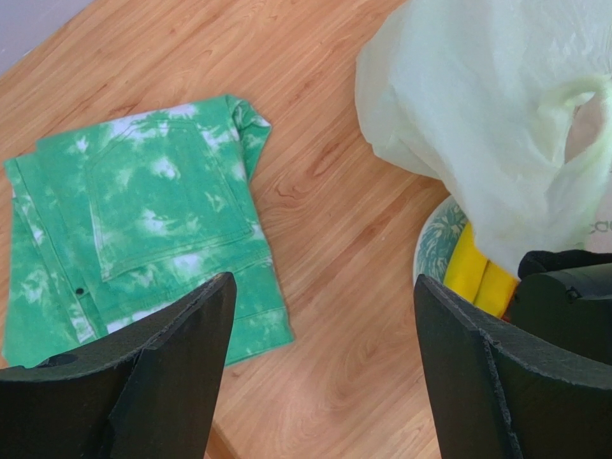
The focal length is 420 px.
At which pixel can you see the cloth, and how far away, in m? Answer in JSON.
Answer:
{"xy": [153, 210], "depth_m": 0.441}

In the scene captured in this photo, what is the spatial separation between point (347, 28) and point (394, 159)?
20.6 centimetres

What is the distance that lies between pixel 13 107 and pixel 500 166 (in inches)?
21.07

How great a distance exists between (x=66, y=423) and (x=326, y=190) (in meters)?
0.423

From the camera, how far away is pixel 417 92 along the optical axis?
0.329 m

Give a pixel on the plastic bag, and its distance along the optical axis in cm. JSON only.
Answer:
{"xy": [506, 106], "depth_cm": 30.5}

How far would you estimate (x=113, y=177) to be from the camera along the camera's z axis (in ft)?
1.481

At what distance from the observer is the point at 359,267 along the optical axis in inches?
17.96

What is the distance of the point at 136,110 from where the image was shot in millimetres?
493

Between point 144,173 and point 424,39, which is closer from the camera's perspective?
point 424,39

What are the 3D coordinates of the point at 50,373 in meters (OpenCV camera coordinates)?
(-0.038, 0.021, 0.062)

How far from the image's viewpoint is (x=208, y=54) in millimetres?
501

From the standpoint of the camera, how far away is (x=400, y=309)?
1.468ft

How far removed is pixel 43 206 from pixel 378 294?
1.219 feet

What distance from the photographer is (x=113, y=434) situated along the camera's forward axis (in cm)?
6.7

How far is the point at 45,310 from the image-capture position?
441 mm

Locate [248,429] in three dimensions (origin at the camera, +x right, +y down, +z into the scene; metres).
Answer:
(-0.059, 0.211, 0.434)

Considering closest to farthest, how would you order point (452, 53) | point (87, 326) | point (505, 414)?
point (505, 414), point (452, 53), point (87, 326)

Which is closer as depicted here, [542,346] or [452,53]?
[542,346]
